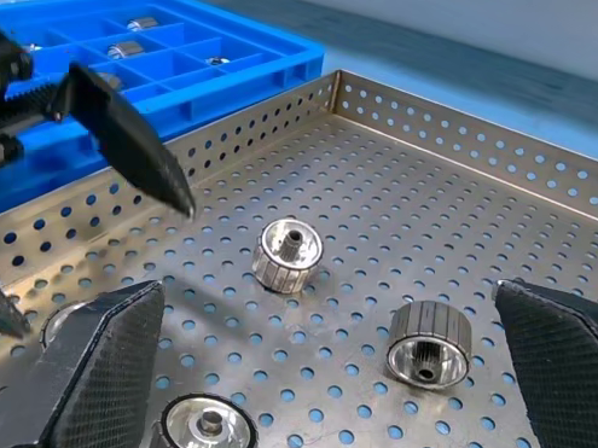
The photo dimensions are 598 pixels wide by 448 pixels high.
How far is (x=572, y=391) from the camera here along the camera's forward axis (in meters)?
0.077

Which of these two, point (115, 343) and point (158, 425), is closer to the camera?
point (115, 343)

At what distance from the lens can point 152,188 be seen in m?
0.193

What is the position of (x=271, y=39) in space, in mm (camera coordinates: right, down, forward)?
(-25, -164, 429)

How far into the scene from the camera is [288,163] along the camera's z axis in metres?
0.359

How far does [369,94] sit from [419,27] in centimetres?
31.3

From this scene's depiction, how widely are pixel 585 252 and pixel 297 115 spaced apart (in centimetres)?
23.1

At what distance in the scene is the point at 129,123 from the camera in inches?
7.25

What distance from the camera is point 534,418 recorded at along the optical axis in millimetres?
89

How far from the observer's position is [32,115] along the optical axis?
0.184 m

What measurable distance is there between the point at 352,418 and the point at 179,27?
1.346 feet

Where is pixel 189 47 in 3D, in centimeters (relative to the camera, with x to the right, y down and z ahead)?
(-9.9, -15.7, 42.8)

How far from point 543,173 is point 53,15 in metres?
0.430

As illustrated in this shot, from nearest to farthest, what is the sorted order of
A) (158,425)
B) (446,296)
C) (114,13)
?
(158,425), (446,296), (114,13)

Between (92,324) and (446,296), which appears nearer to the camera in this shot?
(92,324)

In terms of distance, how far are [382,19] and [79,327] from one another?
706 mm

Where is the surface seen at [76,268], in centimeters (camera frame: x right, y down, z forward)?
(-11.9, 2.4, 24.6)

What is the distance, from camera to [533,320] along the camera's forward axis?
0.294 ft

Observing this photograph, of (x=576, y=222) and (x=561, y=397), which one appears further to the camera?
(x=576, y=222)

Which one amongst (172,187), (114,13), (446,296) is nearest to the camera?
(172,187)

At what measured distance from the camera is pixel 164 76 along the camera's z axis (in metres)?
0.414

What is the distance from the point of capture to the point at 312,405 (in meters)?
0.203

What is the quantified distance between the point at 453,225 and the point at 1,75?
0.864 feet
